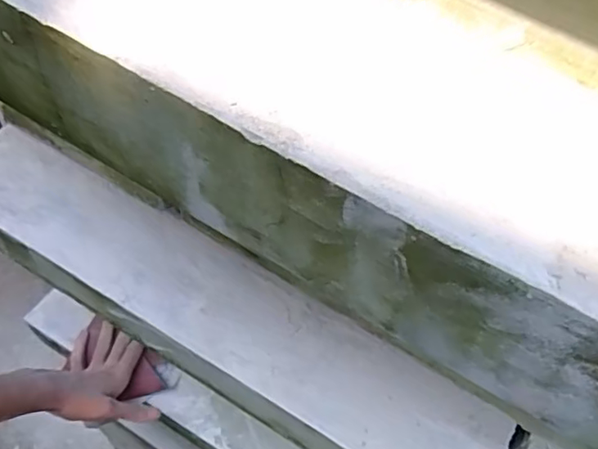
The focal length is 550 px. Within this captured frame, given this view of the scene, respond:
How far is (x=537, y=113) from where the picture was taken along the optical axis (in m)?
0.23

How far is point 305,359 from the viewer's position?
0.44m

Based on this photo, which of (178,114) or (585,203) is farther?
(585,203)

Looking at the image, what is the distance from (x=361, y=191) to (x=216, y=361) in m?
0.29

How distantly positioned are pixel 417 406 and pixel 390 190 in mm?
294

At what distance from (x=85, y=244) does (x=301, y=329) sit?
7.81 inches

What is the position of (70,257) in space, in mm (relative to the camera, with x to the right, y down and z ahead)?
(-193, 28, 465)

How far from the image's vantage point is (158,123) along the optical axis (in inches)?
8.58

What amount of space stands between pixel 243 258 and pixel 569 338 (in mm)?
337

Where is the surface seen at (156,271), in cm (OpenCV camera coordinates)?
(-12.1, 4.1, 46.5)

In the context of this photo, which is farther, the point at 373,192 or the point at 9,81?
the point at 9,81

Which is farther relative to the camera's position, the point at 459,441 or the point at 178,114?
the point at 459,441

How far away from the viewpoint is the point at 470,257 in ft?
0.57

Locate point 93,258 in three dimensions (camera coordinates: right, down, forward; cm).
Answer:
(-17.4, 2.9, 46.4)

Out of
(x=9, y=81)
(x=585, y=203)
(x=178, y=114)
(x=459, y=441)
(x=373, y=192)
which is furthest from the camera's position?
(x=459, y=441)

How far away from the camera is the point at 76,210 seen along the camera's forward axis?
493 mm

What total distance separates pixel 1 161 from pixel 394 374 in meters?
0.40

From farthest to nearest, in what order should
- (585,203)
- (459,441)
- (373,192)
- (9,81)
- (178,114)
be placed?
(459,441)
(9,81)
(585,203)
(178,114)
(373,192)

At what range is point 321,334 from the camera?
1.485 ft

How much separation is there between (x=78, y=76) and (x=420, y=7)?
0.463 feet

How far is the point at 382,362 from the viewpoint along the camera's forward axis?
44.3 cm

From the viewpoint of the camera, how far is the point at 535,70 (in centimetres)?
22.0

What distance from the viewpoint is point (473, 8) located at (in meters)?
0.22
